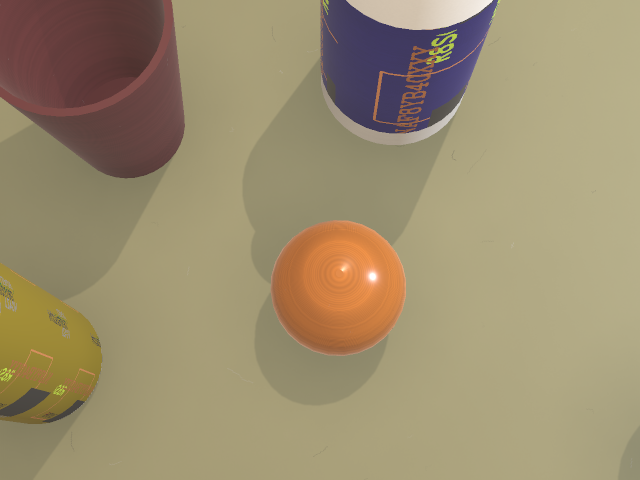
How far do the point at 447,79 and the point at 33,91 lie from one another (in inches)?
6.64

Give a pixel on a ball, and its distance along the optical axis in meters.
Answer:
[338, 288], 0.337 meters

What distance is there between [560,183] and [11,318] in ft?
0.826

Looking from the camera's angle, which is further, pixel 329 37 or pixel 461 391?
pixel 461 391

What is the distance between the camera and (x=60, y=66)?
38.1 centimetres

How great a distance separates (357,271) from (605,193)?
138 millimetres

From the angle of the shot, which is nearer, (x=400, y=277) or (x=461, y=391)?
(x=400, y=277)

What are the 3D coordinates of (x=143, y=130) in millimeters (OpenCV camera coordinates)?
(-70, -43, 349)

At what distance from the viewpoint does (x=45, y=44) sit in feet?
1.198

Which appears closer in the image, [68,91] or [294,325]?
[294,325]

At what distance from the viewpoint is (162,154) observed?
39.3 cm

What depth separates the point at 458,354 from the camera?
1.267ft

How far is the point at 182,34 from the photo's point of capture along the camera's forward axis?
1.394ft

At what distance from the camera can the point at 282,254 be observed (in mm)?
357

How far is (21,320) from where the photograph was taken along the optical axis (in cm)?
27.9

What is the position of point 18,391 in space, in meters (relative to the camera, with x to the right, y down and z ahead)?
(-0.103, 0.052, 0.299)

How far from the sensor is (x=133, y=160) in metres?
0.378

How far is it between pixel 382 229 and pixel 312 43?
0.322 feet
